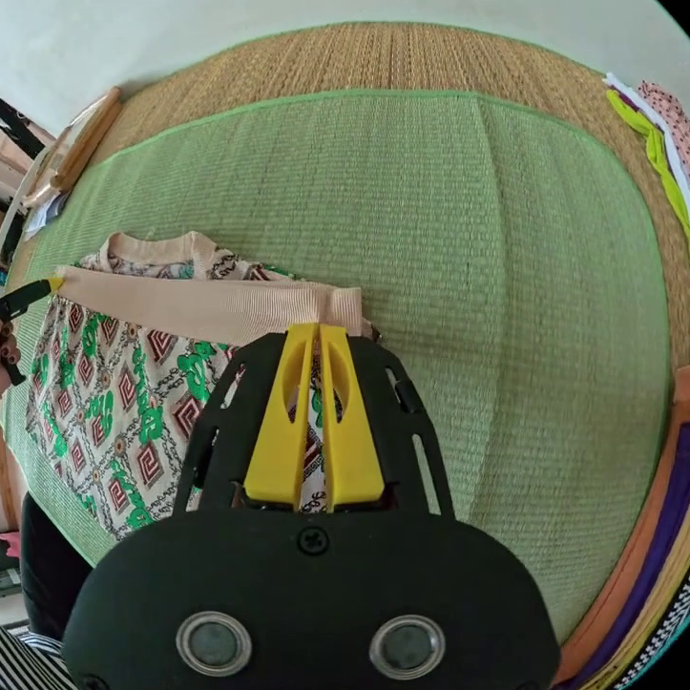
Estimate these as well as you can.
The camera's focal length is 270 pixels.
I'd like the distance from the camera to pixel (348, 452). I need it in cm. 7.0 cm.
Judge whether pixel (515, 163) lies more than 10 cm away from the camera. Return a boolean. True
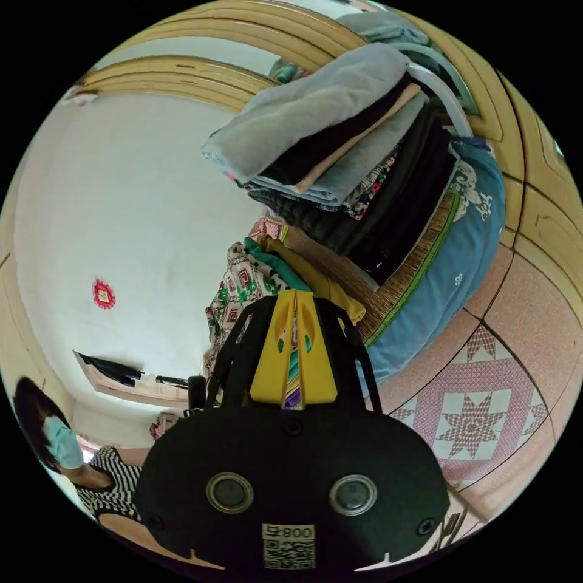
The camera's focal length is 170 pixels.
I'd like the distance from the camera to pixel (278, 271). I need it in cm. 39.0 cm.
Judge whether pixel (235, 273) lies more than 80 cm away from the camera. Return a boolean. False
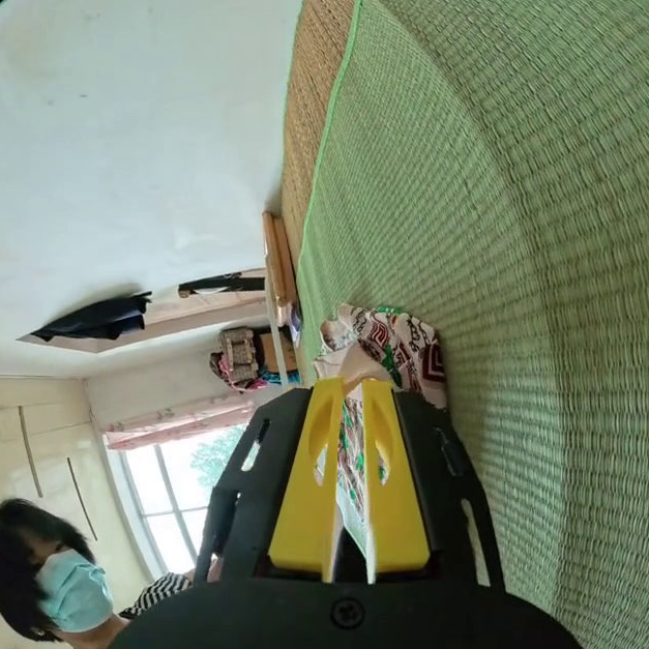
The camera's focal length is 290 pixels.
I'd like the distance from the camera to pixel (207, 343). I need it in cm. 287.6 cm.
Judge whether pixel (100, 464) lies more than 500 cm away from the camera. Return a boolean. False
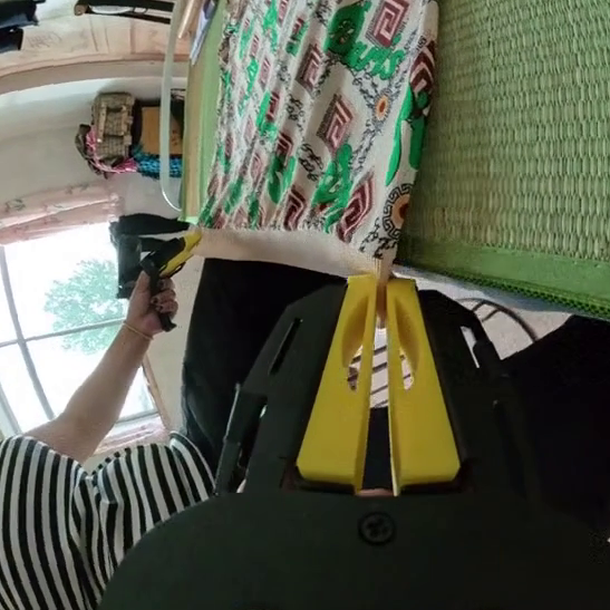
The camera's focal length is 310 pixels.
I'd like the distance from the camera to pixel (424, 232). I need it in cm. 14.9 cm.
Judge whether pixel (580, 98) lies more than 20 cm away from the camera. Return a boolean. False
